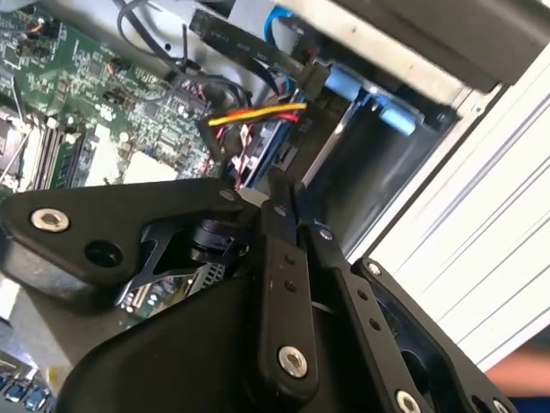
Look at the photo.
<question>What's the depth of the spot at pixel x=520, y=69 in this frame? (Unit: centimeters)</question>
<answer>14.0 cm</answer>
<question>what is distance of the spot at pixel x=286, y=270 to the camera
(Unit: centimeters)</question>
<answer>8.7 cm</answer>
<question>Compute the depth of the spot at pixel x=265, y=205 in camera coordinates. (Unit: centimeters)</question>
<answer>11.7 cm</answer>
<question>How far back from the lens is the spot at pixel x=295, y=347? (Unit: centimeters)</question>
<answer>6.7 cm</answer>
